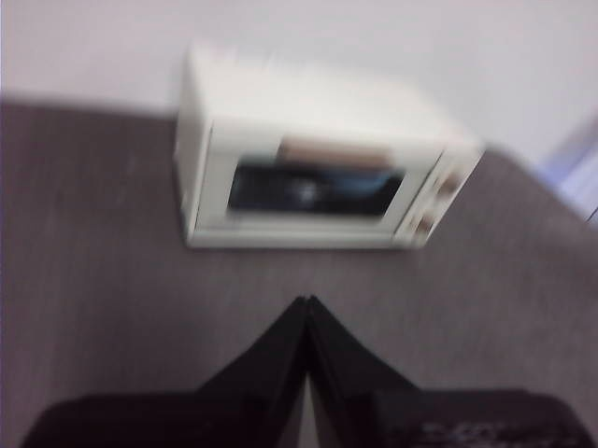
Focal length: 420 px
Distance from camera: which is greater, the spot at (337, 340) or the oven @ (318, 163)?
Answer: The oven @ (318, 163).
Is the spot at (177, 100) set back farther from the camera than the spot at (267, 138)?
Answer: Yep.
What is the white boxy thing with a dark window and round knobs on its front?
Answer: It looks like a toy oven, similar to a toaster oven or microwave.
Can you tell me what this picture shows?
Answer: A slightly blurry view shows a white toy oven on a dark grey surface, with black gripper fingers at the bottom edge.
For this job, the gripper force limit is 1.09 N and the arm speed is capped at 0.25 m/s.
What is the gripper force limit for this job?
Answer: 1.09 N
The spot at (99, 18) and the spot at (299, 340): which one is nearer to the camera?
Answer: The spot at (299, 340).
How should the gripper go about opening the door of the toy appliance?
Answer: Grip the handle along the top of the door and pull it gently outward and down.
